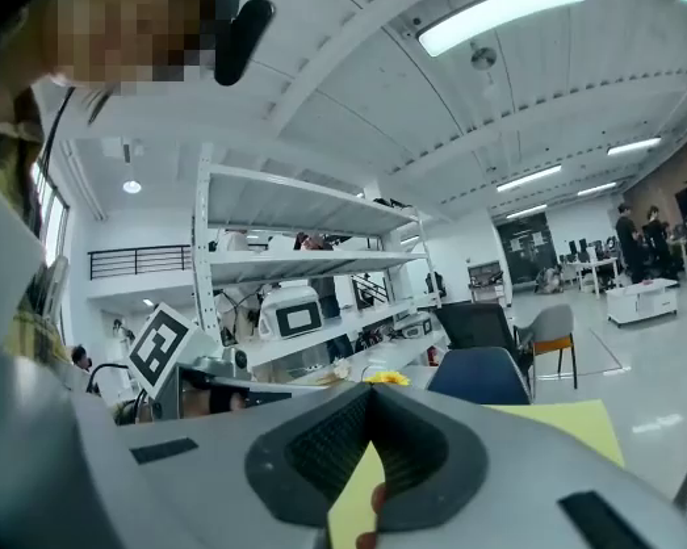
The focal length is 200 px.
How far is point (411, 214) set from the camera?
202.9 cm

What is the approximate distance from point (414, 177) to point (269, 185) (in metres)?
2.487

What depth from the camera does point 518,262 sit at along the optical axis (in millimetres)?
4263

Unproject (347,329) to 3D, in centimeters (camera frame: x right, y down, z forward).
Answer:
(1.9, 30.8, 109.8)

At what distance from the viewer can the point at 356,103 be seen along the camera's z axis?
5.332ft

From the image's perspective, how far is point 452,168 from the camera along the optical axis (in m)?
2.904

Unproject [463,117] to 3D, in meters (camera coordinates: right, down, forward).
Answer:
(1.353, -1.919, 1.784)

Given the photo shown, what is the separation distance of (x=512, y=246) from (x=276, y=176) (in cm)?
602.8

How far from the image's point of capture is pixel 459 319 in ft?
3.661

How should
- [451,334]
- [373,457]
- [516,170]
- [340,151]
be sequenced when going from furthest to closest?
[516,170] > [340,151] > [451,334] > [373,457]

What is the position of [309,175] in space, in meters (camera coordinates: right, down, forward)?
(-0.541, -1.512, 2.904)

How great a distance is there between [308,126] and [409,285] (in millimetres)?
2188

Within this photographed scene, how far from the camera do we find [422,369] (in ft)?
6.897

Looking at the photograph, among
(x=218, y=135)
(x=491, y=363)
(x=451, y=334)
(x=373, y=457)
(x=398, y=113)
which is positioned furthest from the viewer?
(x=398, y=113)

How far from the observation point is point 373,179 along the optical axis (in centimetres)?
262.8

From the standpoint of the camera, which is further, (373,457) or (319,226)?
(319,226)

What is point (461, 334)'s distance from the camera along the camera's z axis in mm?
1153

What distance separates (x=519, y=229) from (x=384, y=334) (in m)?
5.099

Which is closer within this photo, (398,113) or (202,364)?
(202,364)

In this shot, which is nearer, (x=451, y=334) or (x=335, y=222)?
(x=451, y=334)

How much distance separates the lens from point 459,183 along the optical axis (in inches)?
134.76

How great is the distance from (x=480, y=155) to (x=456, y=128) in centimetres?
93.8

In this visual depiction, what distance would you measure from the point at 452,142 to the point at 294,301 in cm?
282.0
